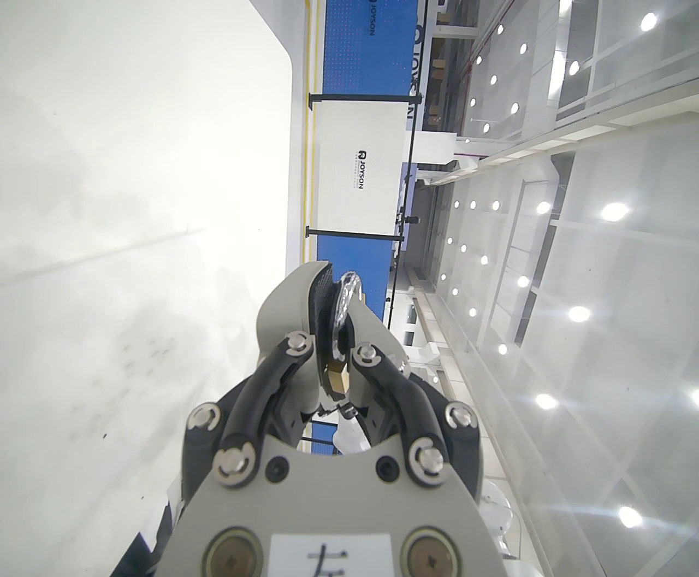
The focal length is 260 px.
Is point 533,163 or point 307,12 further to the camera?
point 533,163

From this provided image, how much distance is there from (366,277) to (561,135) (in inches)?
137.90

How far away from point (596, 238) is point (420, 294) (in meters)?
4.198

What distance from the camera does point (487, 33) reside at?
461.8 centimetres

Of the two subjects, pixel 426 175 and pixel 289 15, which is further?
pixel 426 175

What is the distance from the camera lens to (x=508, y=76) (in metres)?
4.508

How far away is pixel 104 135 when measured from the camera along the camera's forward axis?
0.180 m

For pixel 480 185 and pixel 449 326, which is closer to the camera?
pixel 480 185

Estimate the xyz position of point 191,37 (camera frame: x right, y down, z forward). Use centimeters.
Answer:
(-15.0, -25.3, 24.1)

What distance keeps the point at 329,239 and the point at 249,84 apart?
9.369ft

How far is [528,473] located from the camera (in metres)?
4.379

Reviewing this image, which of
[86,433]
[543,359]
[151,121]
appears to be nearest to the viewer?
[86,433]

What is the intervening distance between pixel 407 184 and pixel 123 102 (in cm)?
293.0

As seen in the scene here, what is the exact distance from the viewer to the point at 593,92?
9.726 ft

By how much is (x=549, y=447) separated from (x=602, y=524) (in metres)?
1.190

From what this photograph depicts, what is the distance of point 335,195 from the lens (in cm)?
296.0

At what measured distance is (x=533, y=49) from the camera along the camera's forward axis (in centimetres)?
387.0

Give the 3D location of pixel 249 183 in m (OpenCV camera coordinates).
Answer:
(-0.145, -0.168, 0.411)

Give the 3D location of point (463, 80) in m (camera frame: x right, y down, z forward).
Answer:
(2.735, -4.633, 5.539)

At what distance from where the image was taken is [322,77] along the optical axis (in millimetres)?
2534

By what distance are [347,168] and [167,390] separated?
291.7 cm

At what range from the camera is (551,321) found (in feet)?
13.800

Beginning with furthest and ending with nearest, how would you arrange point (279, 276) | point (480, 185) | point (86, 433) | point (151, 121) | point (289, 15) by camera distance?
point (480, 185) > point (289, 15) > point (279, 276) > point (151, 121) > point (86, 433)
